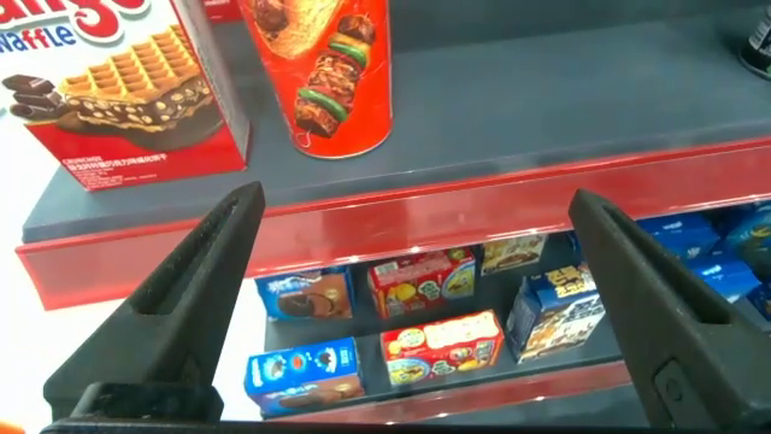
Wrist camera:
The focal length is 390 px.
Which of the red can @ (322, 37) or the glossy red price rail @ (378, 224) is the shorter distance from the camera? the red can
